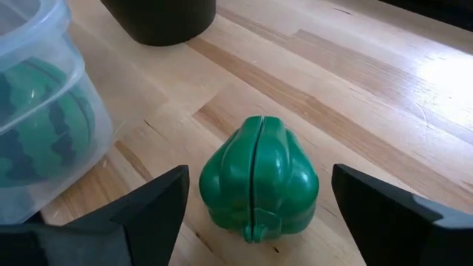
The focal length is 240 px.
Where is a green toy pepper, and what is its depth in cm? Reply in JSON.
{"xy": [257, 187], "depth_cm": 8.4}
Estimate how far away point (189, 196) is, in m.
0.128
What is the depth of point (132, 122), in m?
0.158
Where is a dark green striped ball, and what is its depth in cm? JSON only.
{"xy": [41, 137], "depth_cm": 9.7}
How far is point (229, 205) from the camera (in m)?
0.089
